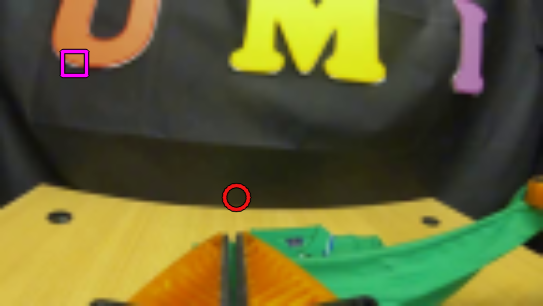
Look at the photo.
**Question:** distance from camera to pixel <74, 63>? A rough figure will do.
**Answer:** 402 millimetres

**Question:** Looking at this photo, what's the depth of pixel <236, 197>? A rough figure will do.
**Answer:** 562 millimetres

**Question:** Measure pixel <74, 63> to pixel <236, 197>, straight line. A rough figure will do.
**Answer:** 512 millimetres

